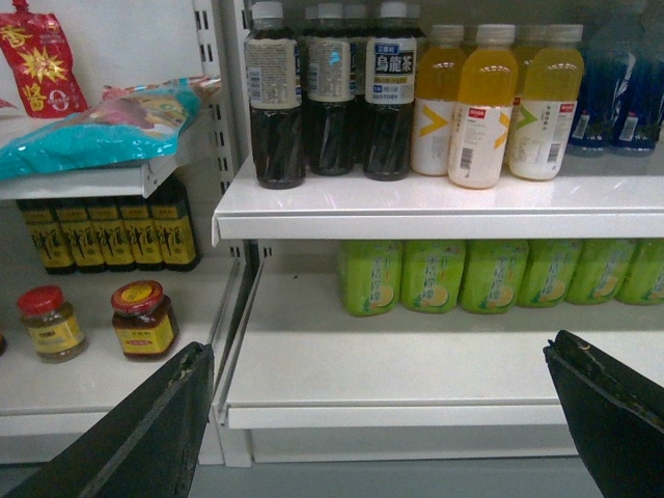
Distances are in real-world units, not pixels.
I'm wondering how far point (x=616, y=304) is from point (x=610, y=364). Tell me briefly.
Answer: Somewhere around 79.5 centimetres.
40 centimetres — is point (x=616, y=304) closer than that to the camera?
Answer: No.
How much farther off is point (x=354, y=465) than point (x=637, y=464)? Answer in a sentence.
Answer: I'd say 61.8 centimetres.
how far away is point (x=610, y=364) from the camera in this shot
Tell me briefly.
Answer: Roughly 8.6 centimetres from the viewpoint.
